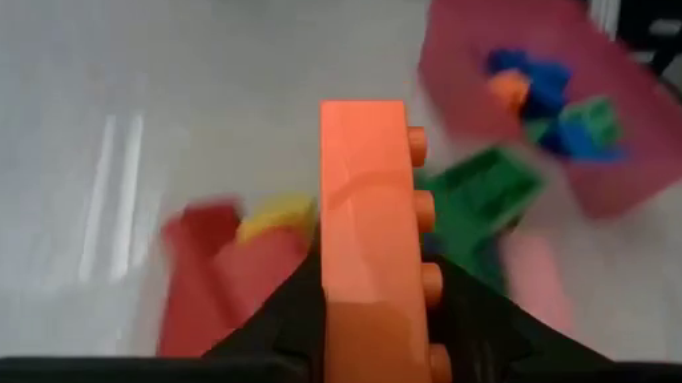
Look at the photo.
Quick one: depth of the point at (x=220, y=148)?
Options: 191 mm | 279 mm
279 mm
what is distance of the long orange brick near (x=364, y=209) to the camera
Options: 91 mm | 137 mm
91 mm
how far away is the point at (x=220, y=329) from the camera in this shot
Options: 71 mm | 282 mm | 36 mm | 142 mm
142 mm
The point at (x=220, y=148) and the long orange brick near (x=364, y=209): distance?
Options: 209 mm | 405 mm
209 mm
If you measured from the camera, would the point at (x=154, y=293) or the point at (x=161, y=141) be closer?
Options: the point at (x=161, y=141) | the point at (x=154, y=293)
the point at (x=154, y=293)
